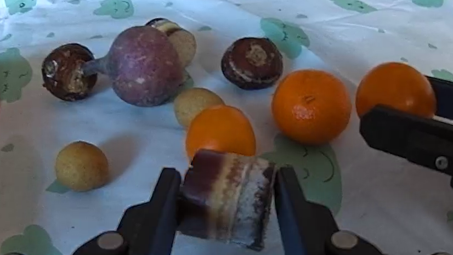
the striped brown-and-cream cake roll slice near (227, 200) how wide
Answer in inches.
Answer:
about 1.2 in
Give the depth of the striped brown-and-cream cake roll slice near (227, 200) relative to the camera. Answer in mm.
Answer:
about 104 mm
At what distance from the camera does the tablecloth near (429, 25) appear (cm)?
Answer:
about 34.6 cm
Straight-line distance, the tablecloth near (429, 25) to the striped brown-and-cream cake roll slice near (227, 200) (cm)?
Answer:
about 36.2 cm
